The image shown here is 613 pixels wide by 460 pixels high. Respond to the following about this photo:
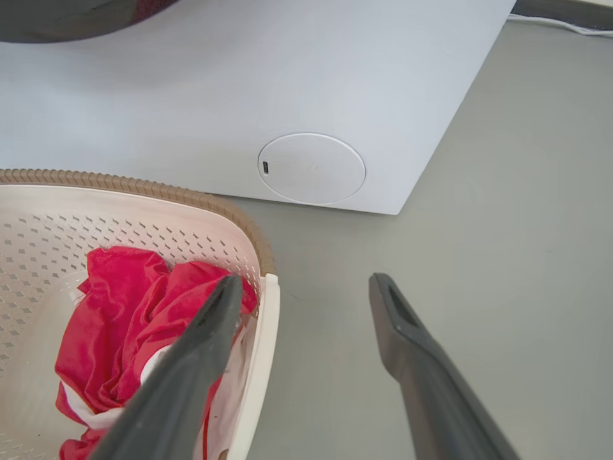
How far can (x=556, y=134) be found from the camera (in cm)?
46.0

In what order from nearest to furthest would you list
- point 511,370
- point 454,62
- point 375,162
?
1. point 454,62
2. point 375,162
3. point 511,370

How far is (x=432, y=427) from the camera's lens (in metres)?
0.064

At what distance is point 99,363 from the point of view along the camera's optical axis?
0.842 ft

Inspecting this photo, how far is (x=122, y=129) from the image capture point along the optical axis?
0.250m

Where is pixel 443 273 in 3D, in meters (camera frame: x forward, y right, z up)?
(0.384, 0.165, -0.053)

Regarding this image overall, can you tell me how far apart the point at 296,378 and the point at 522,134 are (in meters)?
0.460

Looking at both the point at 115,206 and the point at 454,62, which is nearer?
the point at 454,62

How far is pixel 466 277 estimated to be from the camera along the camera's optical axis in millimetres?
383

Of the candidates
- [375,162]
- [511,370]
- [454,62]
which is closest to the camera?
[454,62]

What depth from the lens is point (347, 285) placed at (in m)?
0.372

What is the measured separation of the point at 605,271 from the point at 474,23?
0.417 metres

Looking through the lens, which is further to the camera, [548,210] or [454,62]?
[548,210]

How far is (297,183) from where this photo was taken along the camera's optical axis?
282mm

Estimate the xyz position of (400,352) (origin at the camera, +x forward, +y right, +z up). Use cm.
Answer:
(8.1, 2.4, -3.1)

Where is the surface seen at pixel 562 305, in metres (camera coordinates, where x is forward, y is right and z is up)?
(0.372, 0.303, -0.089)

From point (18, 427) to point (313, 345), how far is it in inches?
11.53

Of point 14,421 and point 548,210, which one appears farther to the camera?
point 548,210

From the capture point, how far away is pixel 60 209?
0.874 ft

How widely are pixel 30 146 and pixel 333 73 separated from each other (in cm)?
31.5

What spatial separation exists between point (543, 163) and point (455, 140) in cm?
12.5

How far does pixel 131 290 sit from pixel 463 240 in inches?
15.03

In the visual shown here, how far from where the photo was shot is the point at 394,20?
145 mm
